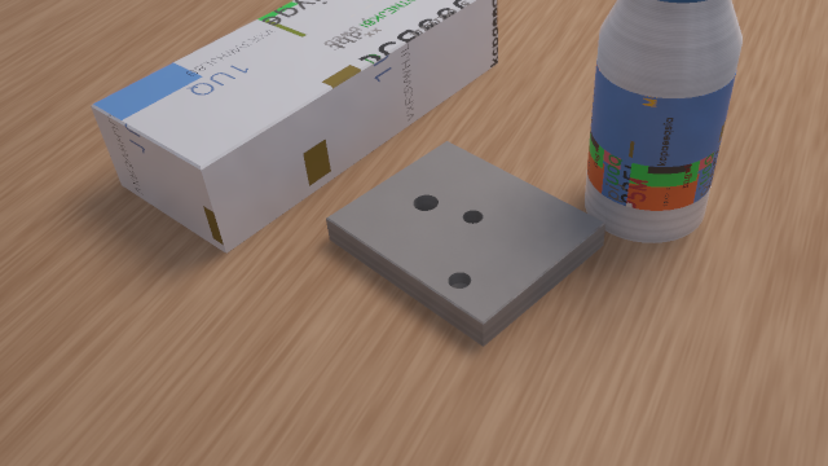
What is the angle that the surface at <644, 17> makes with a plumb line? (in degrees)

about 24 degrees

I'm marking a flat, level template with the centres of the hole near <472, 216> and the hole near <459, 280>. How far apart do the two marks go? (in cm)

about 3.2 cm

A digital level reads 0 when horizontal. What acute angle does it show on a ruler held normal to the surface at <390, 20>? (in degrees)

about 90 degrees

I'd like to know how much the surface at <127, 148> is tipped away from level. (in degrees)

about 90 degrees

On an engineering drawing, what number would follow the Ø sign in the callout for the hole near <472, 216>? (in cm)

about 0.7 cm

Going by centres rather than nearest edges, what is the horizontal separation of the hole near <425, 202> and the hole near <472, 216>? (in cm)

about 1.9 cm

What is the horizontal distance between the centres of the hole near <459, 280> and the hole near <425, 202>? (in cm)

about 4.2 cm

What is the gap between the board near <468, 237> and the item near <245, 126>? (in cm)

about 2.5 cm

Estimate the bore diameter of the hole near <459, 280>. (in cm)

about 0.8 cm

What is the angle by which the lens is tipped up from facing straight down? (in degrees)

about 49 degrees

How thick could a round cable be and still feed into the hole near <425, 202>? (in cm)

about 0.9 cm

